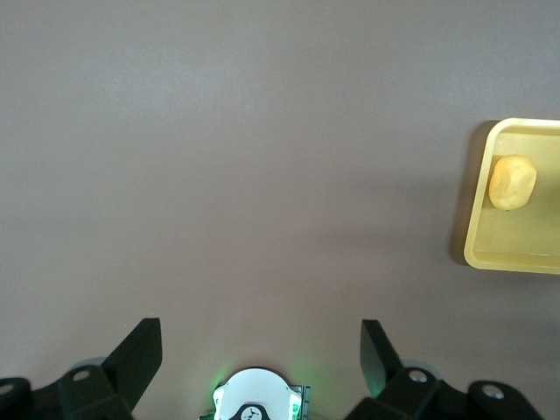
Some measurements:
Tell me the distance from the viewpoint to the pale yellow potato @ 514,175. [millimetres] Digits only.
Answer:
537
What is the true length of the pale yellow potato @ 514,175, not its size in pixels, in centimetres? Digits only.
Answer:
9.1
